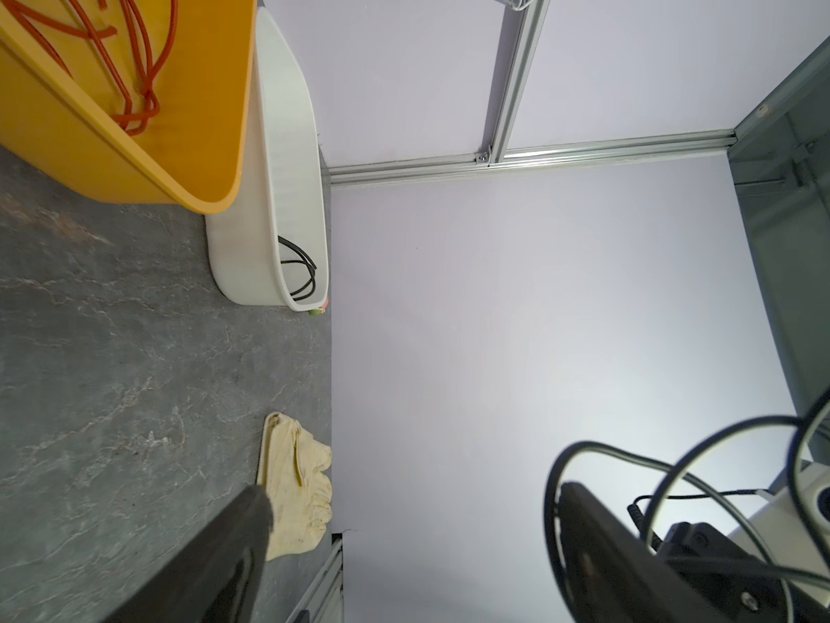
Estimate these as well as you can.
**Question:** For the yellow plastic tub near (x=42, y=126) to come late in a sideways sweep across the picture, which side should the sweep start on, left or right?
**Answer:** Right

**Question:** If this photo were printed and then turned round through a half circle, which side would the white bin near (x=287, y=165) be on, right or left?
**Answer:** Right

